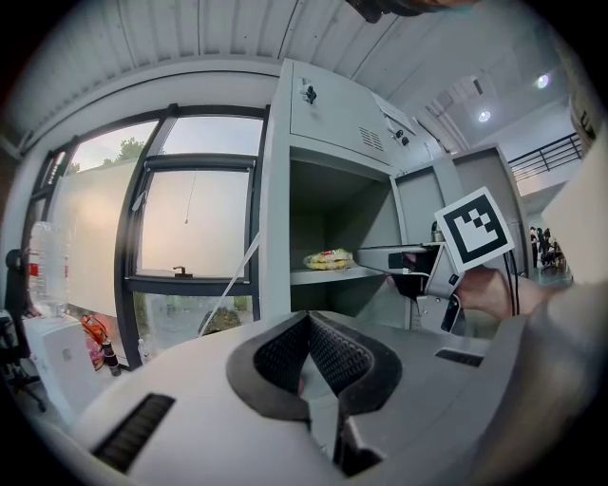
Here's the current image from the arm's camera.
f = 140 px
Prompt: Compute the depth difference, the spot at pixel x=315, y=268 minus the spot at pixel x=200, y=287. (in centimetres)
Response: -40.2 centimetres

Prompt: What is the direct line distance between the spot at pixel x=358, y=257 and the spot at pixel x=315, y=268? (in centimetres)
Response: 9.1 centimetres

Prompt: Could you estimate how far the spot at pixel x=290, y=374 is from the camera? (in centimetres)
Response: 7.5 centimetres

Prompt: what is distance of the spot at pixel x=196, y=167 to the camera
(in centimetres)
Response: 76.0 centimetres

